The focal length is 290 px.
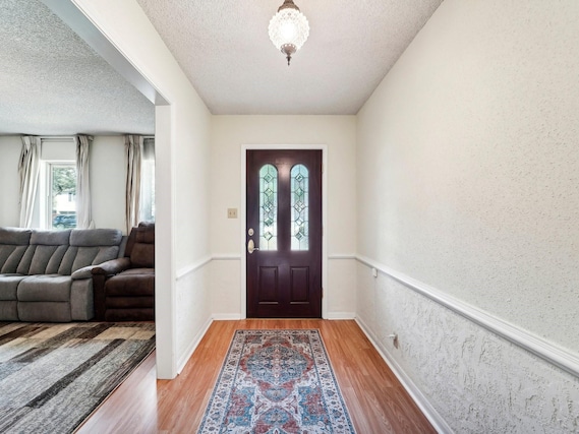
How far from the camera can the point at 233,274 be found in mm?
3612

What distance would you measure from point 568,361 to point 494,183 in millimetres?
708

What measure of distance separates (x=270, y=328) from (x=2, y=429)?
2.18 m

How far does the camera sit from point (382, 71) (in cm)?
255

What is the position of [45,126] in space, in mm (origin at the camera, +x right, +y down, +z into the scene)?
(-3544, -1313, 4138)

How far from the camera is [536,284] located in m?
1.08

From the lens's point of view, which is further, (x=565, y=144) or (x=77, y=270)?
(x=77, y=270)

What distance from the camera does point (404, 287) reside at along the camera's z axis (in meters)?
2.22

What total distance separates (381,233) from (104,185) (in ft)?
14.1

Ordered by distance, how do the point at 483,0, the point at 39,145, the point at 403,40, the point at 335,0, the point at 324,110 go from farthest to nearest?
the point at 39,145, the point at 324,110, the point at 403,40, the point at 335,0, the point at 483,0

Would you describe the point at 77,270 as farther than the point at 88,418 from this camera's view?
Yes

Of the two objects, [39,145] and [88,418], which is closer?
[88,418]

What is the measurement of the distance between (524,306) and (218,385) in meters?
2.01

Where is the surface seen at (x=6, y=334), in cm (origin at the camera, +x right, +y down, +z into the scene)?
(-306, 128, 308)

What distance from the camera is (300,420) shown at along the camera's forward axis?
1.81 m

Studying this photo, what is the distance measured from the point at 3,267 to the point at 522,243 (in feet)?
18.5

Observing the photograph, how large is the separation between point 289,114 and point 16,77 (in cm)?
274

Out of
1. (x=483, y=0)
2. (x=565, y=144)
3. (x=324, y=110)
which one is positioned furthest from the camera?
(x=324, y=110)

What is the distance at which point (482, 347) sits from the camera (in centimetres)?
136

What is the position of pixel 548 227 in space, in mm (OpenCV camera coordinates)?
(912, 36, 1033)

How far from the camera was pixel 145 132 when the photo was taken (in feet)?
14.7

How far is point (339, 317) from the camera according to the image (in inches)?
143

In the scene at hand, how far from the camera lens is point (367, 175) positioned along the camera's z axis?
3.15 meters
